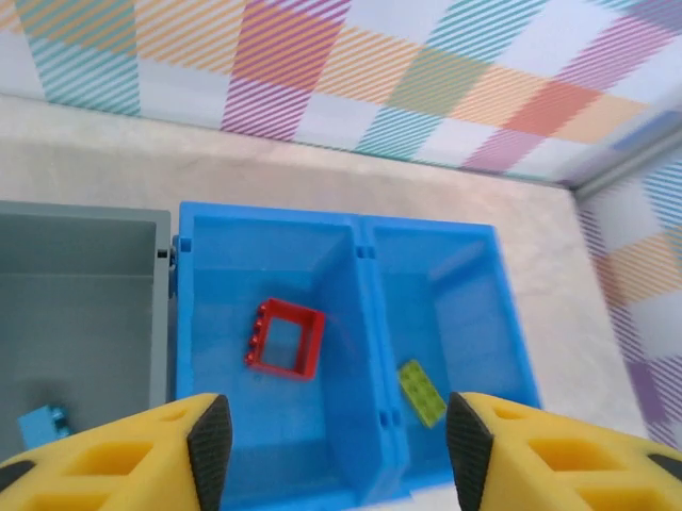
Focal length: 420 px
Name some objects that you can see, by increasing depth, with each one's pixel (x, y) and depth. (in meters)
1. light blue block: [39, 427], 0.295 m
2. gray plastic bin: [84, 290], 0.367 m
3. blue plastic bin: [326, 443], 0.390 m
4. red plastic square frame: [312, 322], 0.407 m
5. green block: [429, 407], 0.433 m
6. blue plastic bin: [443, 299], 0.477 m

